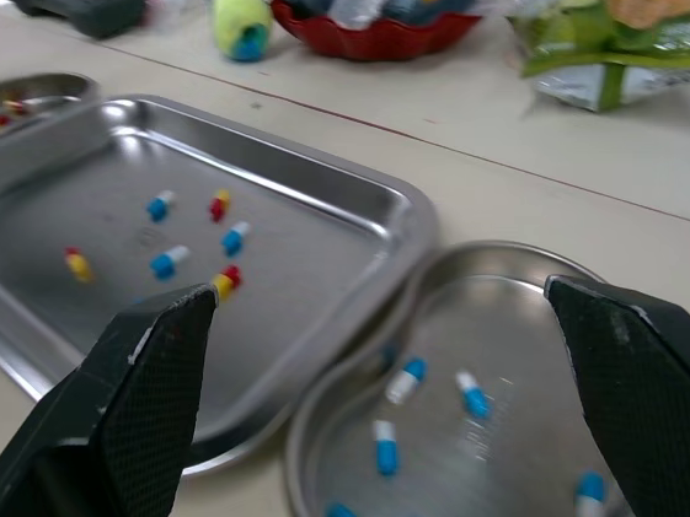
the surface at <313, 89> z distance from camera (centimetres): 44.1
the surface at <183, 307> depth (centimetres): 8.2
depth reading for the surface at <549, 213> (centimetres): 29.3
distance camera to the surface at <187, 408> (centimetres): 8.2
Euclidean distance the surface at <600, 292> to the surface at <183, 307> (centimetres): 7.2
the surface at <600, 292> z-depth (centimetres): 8.3
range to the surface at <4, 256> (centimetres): 28.0
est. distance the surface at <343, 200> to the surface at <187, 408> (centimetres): 22.8
